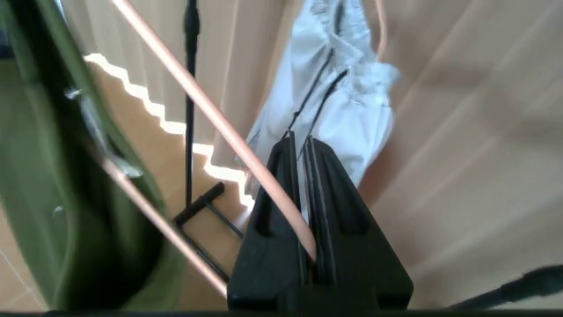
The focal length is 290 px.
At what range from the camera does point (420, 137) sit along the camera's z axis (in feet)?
2.236

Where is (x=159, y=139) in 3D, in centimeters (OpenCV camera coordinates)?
(-56.8, -9.6, 134.6)

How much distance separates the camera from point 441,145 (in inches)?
26.14

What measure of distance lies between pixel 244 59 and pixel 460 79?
0.579 meters

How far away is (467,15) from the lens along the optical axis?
0.512 metres

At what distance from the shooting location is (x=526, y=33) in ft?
1.559

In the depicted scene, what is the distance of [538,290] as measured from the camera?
0.380 m

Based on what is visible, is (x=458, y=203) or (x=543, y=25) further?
(x=458, y=203)

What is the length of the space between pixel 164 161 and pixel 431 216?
1075mm

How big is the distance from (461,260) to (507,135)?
16.16 inches

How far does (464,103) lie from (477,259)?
0.454 m

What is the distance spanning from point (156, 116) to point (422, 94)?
121.6 cm

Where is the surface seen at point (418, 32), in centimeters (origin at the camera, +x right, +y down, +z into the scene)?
(27.6, -25.5, 56.8)

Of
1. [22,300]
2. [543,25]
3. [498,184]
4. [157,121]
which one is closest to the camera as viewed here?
[543,25]

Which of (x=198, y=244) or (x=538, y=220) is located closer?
(x=538, y=220)

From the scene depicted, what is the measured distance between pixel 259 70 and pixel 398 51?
425mm

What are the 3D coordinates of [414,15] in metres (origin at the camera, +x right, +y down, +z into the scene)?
(0.262, -0.281, 0.553)

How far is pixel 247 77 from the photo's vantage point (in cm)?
92.1

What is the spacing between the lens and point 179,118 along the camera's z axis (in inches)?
51.26

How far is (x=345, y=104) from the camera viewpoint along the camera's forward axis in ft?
1.059

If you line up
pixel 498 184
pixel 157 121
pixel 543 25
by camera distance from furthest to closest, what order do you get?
1. pixel 157 121
2. pixel 498 184
3. pixel 543 25

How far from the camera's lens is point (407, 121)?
0.678m

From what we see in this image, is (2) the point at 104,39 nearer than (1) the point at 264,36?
No
